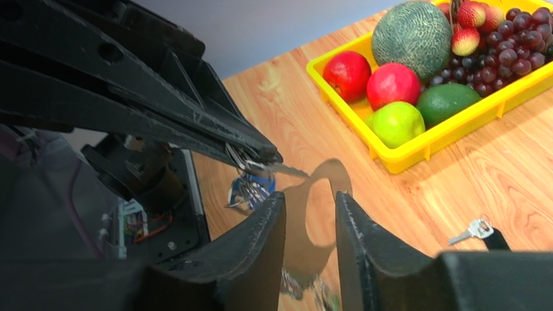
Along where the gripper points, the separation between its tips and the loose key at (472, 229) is 4.2 inches.
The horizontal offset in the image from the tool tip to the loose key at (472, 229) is 7.5 inches right.
